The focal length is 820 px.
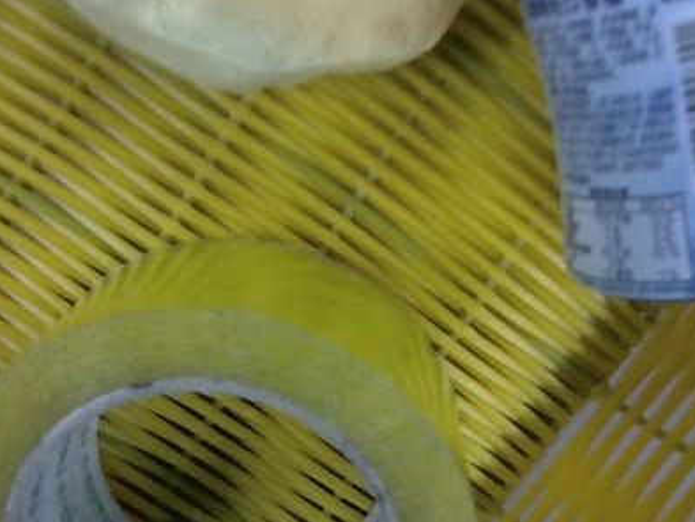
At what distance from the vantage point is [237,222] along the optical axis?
20.1 centimetres

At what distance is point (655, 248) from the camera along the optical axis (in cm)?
14.9

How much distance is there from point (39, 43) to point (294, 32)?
70mm

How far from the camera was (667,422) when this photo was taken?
194 mm

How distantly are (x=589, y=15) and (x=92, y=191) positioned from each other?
12.2cm

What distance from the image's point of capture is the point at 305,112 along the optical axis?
193 mm

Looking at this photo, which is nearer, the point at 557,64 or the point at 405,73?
the point at 557,64

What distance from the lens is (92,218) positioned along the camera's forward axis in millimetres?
202

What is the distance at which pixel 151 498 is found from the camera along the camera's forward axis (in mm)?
223

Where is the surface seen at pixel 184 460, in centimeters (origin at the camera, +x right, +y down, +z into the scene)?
(-4.3, 5.3, 22.0)

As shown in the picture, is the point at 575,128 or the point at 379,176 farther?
the point at 379,176

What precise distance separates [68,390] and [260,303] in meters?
0.041

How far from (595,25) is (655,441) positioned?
10.4 centimetres

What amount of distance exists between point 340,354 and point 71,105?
0.093m

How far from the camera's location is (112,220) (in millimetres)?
202

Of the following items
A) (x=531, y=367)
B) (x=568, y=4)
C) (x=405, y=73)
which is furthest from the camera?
(x=531, y=367)

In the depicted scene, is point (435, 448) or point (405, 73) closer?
point (435, 448)

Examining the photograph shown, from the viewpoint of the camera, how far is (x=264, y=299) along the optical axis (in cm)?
16.5

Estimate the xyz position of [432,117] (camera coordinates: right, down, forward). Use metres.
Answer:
(0.020, -0.034, 0.191)

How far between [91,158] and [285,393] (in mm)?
80

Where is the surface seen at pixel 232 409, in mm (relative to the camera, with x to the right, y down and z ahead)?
(-30, 38, 215)

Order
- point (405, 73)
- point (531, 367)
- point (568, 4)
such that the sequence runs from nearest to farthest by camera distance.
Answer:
point (568, 4)
point (405, 73)
point (531, 367)

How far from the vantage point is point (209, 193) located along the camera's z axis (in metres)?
0.199
